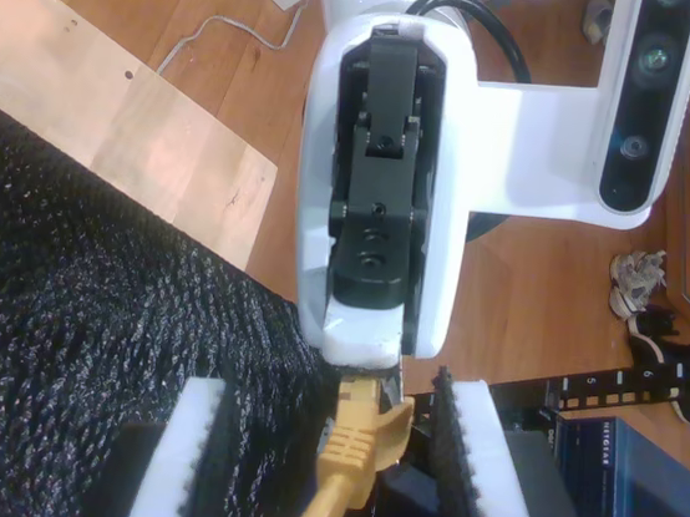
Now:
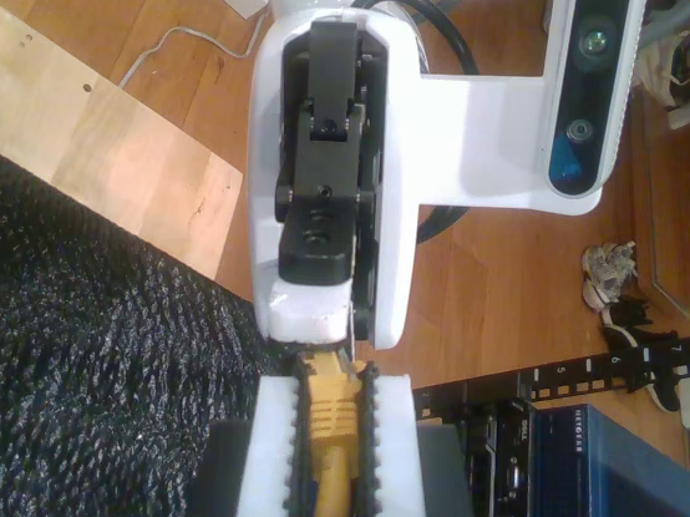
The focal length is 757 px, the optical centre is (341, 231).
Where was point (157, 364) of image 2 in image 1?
[186, 353]
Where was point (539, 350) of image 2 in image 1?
[562, 356]
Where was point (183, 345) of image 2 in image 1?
[213, 335]
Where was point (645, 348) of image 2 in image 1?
[679, 363]
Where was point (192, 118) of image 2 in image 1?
[227, 107]
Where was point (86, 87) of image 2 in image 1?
[128, 74]
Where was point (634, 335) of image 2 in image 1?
[660, 346]
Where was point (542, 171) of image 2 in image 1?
[592, 185]
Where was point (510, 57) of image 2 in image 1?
[547, 59]
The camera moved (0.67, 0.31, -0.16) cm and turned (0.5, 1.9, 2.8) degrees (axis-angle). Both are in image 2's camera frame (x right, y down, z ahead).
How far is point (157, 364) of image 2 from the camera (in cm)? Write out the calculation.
Same point in image 1: (186, 353)
Lens distortion: small
With the camera's turn undone = (186, 353) rotated by (-0.5, -1.9, -2.8) degrees = (166, 369)
Shift in x = 166 − 157 = 9 px, too small to triangulate
Depth ≈ 59.7 cm
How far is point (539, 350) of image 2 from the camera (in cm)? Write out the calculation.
Same point in image 1: (562, 356)
Lens distortion: small
With the camera's turn undone = (562, 356) rotated by (-0.5, -1.9, -2.8) degrees = (541, 351)
Shift in x = 541 − 539 = 2 px, too small to triangulate
Depth ≈ 326.3 cm
